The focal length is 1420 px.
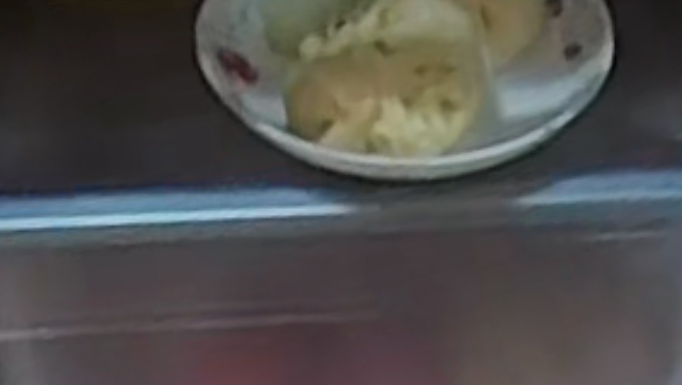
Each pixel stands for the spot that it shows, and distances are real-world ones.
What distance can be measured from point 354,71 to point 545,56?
0.11 meters

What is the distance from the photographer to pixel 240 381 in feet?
2.25

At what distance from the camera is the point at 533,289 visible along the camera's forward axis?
26.54 inches

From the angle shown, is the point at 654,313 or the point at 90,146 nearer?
the point at 654,313

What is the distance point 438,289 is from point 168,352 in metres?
0.13

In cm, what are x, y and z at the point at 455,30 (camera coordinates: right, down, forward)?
(4.5, -6.4, 55.4)

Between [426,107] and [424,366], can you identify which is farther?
[424,366]

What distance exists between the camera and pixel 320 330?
2.243 feet

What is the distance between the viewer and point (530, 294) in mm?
676

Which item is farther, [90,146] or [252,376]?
[90,146]

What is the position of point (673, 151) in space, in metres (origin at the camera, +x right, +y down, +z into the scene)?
(0.144, -0.018, 0.610)

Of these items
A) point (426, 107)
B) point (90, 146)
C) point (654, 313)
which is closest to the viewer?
point (426, 107)

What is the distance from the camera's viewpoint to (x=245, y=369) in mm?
683

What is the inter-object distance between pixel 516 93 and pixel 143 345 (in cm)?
21.2

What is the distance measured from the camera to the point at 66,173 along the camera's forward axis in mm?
761

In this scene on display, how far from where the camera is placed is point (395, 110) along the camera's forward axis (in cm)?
54.0

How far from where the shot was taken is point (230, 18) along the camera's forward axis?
619mm

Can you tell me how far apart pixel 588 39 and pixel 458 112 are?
0.09 meters

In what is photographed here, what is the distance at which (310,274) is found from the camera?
0.67 meters

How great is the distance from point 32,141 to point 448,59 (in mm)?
292

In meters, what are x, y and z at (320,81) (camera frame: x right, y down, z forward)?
(-0.008, -0.043, 0.550)

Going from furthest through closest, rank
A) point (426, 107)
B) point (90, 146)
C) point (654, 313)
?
point (90, 146) > point (654, 313) > point (426, 107)

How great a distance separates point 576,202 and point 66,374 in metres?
0.26
